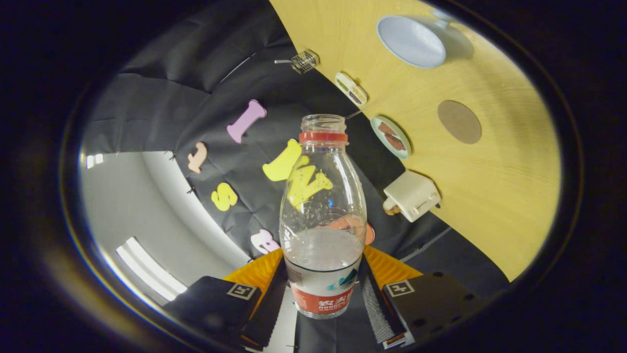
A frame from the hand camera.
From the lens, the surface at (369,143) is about 72.6 centimeters away.
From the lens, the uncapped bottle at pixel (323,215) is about 9.1 centimeters away.
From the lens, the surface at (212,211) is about 116.9 centimeters away.
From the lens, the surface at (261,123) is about 85.3 centimeters away.
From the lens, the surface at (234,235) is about 116.5 centimeters away.
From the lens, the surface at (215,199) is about 111.8 centimeters away.
